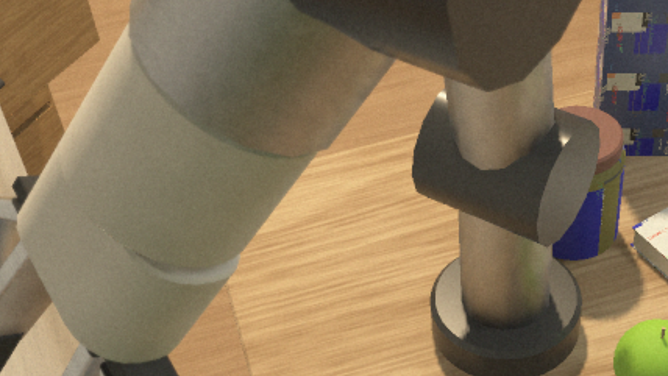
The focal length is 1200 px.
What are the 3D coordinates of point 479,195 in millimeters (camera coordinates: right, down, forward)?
(92, 5, 756)

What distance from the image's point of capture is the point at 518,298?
2.729 ft

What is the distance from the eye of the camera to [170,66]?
303 millimetres

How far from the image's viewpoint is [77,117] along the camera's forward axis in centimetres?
34.2

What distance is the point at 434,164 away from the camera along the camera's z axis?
2.517 ft

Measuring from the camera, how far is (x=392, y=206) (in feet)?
3.303

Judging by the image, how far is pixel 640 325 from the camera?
32.41 inches

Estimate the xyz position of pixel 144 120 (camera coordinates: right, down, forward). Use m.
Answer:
(-0.049, -0.017, 0.315)

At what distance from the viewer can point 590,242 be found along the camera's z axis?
3.025 ft

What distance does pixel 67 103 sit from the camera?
2.431 metres
